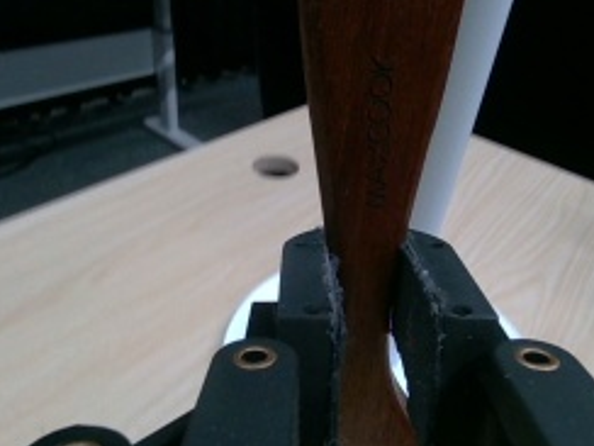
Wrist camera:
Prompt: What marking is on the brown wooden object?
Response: It has dark lettering running along its length that appears to read MAXCOOK.

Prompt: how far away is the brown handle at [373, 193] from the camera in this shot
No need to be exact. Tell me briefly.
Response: About 4 in.

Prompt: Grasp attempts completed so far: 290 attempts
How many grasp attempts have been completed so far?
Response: So far, 290 grasp attempts have been completed.

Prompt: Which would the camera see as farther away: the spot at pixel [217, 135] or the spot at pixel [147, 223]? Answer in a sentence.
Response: The farther one is the spot at pixel [217, 135].

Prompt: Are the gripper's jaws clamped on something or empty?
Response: Clamped on something.

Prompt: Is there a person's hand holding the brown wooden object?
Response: No, a black gripper is.

